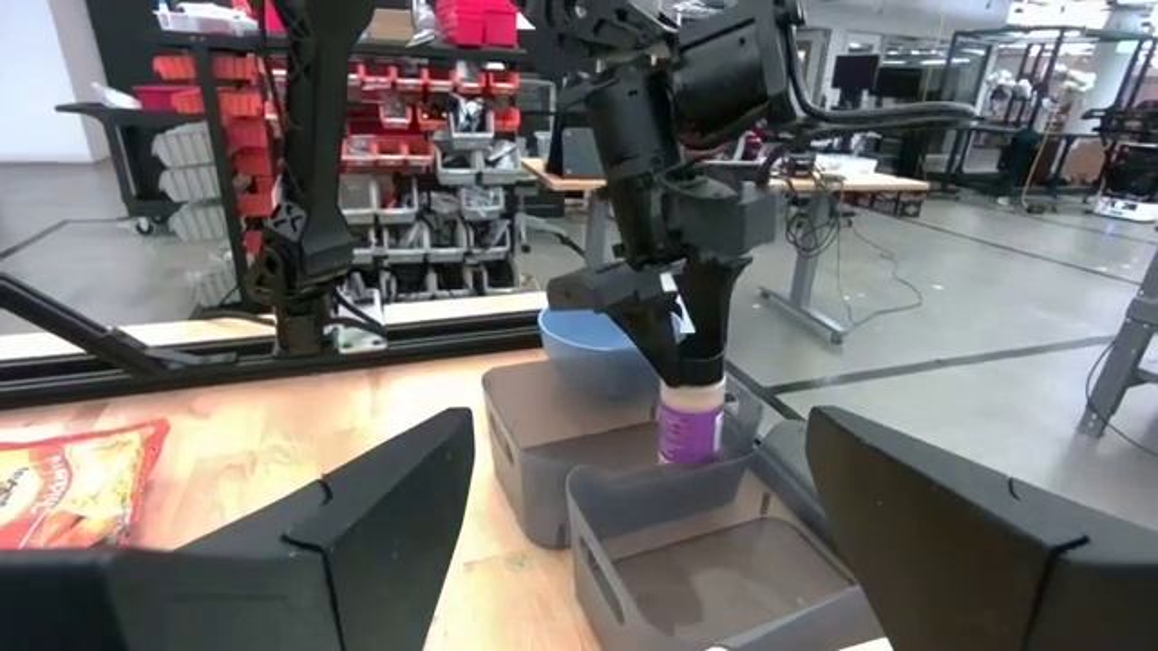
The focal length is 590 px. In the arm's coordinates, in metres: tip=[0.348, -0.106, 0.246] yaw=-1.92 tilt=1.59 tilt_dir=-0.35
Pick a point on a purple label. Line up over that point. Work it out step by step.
Purple label: at (690, 427)
Going straight down, the gripper lands: below the image
Offset right in the image ≈ 0.070 m
Offset up in the image ≈ 0.275 m
Image right, in the arm's axes = (cos(yaw), sin(yaw)) = (cos(-1.92), sin(-1.92)) = (-0.342, -0.940)
Image up, in the arm's axes = (-sin(yaw), cos(yaw)) = (0.940, -0.342)
Move = offset right × image right + offset up × image up = 0.070 × (-0.342, -0.940) + 0.275 × (0.940, -0.342) = (0.235, -0.160) m
Goal = tip + move = (0.348, -0.106) + (0.235, -0.160) = (0.583, -0.266) m
Distance to move = √(0.235² + (-0.160)²) = 0.284 m
Already lined up (within 0.02 m)? 0.284 ≥ 0.02, so no
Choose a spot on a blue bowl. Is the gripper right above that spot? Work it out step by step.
Blue bowl: at (597, 358)
Going straight down, the gripper lands: below the image
Offset right in the image ≈ 0.006 m
Offset up in the image ≈ 0.400 m
Image right, in the arm's axes = (cos(yaw), sin(yaw)) = (cos(-1.92), sin(-1.92)) = (-0.342, -0.940)
Image up, in the arm's axes = (-sin(yaw), cos(yaw)) = (0.940, -0.342)
Move = offset right × image right + offset up × image up = 0.006 × (-0.342, -0.940) + 0.400 × (0.940, -0.342) = (0.374, -0.142) m
Goal = tip + move = (0.348, -0.106) + (0.374, -0.142) = (0.722, -0.248) m
Distance to move = √(0.374² + (-0.142)²) = 0.400 m
Lined up (within 0.02 m)? 0.400 ≥ 0.02, so no
